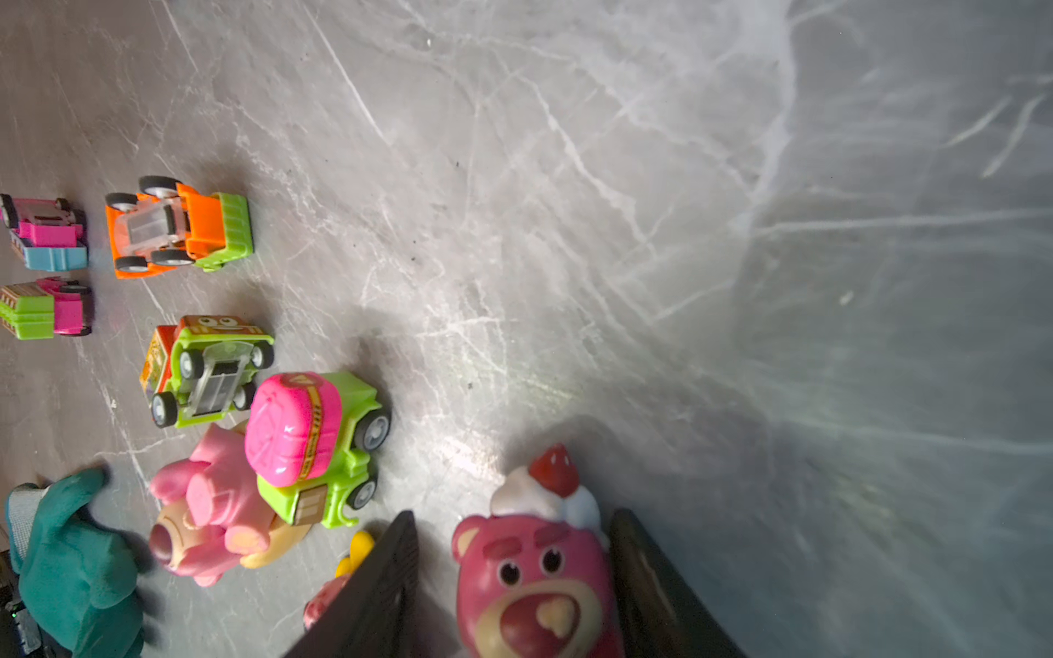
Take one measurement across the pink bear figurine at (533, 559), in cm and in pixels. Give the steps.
Actual size ≈ 3.5 cm
Edge pixels: (459, 572), (607, 548)
Apparent size = √((607 - 459)² + (572 - 548)²) = 150 px
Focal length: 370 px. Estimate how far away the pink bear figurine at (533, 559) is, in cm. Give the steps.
Distance from the camera = focal length × actual size / apparent size = 370 × 3.5 / 150 = 8.6 cm
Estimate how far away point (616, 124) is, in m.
0.09
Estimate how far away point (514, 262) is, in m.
0.11
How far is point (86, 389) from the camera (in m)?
0.26
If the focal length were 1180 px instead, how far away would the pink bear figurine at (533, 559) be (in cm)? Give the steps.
Distance from the camera = focal length × actual size / apparent size = 1180 × 3.5 / 150 = 27.5 cm
